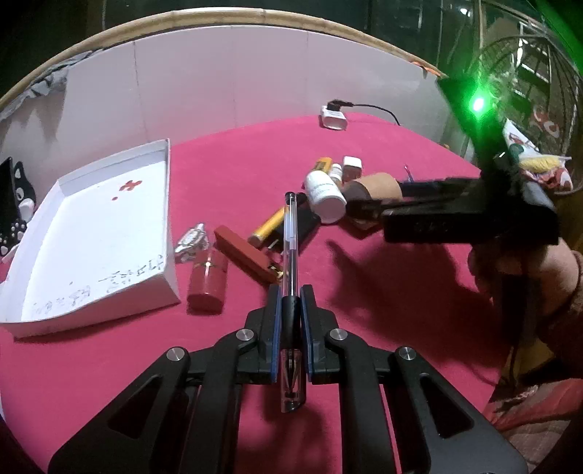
Guess how far the surface at (229, 98) is from the lens.
A: 40 cm B: 23 cm C: 13 cm
A
Give the 3D distance separating the surface at (380, 257) and the surface at (438, 202).
A: 10 cm B: 21 cm
A
Identify the one closer to the camera: the surface at (438, 202) or the surface at (435, 329).
A: the surface at (438, 202) B: the surface at (435, 329)
A
